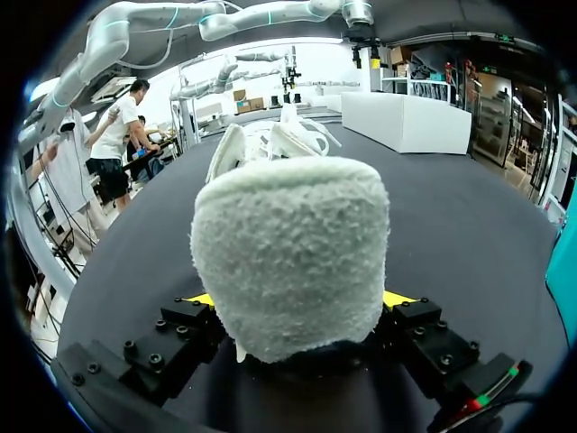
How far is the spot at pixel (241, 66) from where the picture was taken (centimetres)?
About 162.4 cm.

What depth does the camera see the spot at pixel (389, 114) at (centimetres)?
About 36.7 cm.

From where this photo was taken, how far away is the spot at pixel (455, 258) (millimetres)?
It's 139 mm away.

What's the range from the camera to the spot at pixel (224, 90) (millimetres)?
It's about 1305 mm away.

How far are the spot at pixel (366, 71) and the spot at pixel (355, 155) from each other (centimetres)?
About 473.0 cm apart.

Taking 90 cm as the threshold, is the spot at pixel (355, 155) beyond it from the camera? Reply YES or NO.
NO

